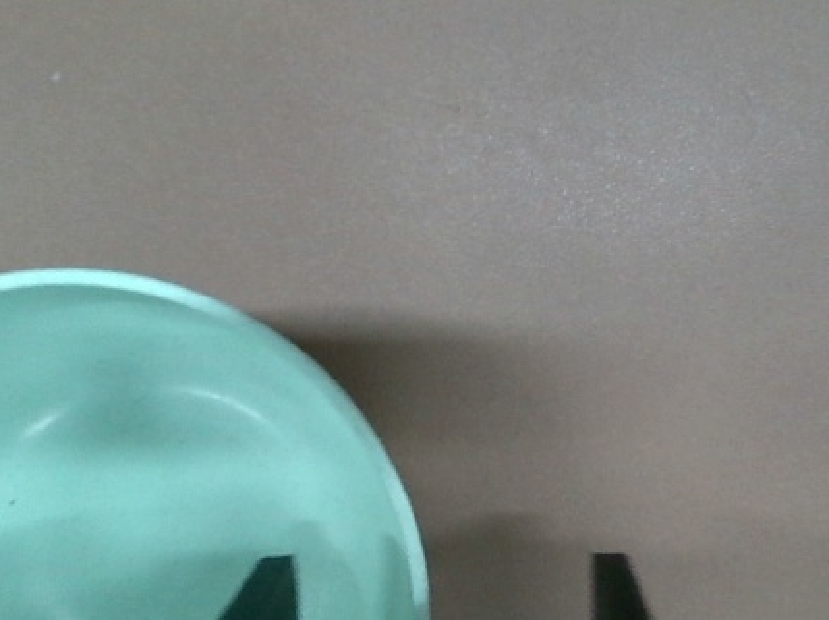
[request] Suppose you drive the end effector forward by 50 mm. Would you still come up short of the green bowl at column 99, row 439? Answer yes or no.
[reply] no
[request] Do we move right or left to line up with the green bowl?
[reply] Left, I think.
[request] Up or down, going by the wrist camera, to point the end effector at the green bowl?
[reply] Up, in the camera frame.
